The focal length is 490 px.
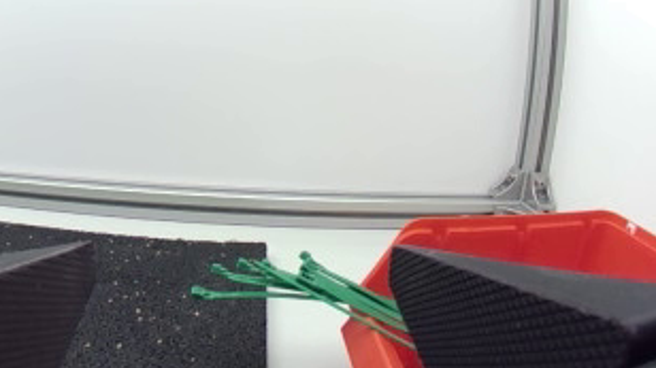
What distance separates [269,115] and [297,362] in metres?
0.347

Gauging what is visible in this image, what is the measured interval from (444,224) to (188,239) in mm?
331

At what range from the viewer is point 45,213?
1.813 feet

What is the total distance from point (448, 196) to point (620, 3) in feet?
1.137

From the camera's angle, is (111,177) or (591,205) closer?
(591,205)

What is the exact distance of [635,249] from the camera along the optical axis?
1.036 ft

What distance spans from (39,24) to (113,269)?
0.360 metres

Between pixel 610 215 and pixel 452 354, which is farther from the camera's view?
pixel 610 215

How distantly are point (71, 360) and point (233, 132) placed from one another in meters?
0.381

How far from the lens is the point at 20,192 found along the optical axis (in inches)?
22.19

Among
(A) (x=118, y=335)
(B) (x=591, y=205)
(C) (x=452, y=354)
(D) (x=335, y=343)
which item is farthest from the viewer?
(B) (x=591, y=205)

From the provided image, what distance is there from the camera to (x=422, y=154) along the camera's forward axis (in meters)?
0.659

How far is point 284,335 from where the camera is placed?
0.393 meters

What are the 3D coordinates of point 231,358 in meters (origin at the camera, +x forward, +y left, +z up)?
(0.338, 0.067, -0.131)

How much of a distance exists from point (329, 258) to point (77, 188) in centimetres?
33.5

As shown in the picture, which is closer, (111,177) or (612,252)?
(612,252)

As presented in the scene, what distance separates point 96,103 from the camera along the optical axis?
582 mm

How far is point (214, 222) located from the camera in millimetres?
603

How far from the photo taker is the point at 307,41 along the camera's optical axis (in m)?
0.593

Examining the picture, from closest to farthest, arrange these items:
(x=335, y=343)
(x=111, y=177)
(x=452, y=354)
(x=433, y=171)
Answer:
(x=452, y=354) < (x=335, y=343) < (x=111, y=177) < (x=433, y=171)

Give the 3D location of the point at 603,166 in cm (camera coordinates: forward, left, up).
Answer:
(51.9, -33.6, 1.1)

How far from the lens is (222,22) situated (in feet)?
1.875

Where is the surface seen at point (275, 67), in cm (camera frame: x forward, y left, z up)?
(59.8, 6.5, 14.8)
